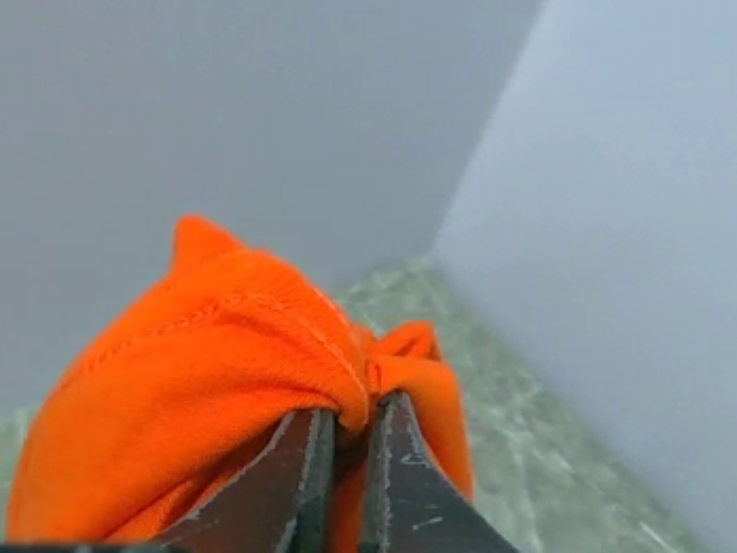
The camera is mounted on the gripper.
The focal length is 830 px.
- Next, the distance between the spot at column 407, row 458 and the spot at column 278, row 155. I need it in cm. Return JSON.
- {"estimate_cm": 62.4}
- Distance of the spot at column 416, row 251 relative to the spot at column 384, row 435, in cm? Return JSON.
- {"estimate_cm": 88.1}
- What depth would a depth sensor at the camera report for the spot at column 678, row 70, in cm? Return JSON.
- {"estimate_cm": 73.6}
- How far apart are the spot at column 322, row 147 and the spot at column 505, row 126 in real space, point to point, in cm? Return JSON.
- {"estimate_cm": 24.1}
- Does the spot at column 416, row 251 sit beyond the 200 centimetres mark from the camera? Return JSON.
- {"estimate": false}
